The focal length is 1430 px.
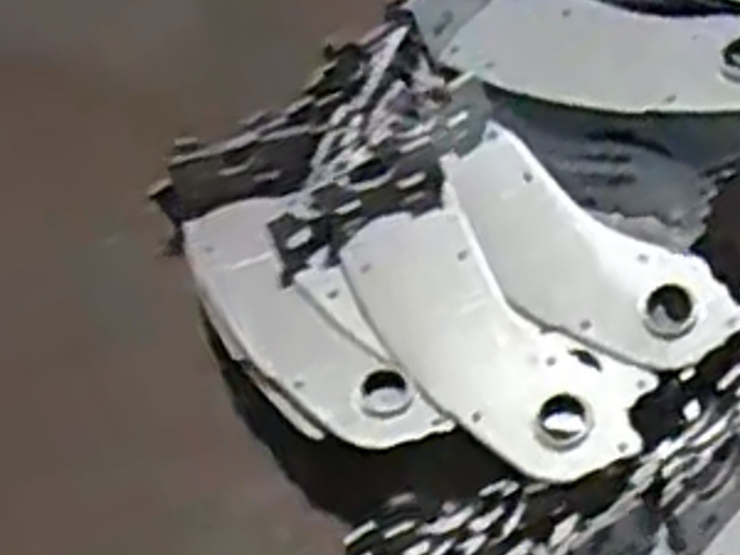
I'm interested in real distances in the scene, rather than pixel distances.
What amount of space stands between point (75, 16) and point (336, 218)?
13.04 inches

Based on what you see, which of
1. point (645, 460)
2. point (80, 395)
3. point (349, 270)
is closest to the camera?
point (645, 460)

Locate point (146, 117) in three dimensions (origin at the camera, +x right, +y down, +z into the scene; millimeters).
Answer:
(-137, -99, 924)

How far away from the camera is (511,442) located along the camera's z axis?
61.5 cm

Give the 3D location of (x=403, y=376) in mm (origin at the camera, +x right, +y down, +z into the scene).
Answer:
(15, 45, 647)

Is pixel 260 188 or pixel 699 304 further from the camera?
pixel 260 188

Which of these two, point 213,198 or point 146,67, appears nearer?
point 213,198

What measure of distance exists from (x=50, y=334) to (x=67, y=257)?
0.048 m

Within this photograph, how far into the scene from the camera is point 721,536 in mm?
577

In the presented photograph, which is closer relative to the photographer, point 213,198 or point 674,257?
point 674,257

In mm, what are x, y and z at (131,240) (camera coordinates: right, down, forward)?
(-143, -22, 904)

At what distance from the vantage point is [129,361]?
0.889 metres

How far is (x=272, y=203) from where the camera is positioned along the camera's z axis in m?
0.715

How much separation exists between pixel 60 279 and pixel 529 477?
1.295 feet

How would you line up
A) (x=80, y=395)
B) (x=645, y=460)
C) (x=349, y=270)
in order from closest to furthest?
(x=645, y=460)
(x=349, y=270)
(x=80, y=395)

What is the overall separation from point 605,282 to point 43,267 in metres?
0.394

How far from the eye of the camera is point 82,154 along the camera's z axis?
0.919 meters

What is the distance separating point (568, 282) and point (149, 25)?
392mm

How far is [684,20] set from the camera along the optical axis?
0.676 metres

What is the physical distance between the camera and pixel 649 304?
63.6 cm

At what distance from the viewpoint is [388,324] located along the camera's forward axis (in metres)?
0.657

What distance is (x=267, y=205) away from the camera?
2.349 ft

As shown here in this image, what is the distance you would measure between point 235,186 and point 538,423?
205mm
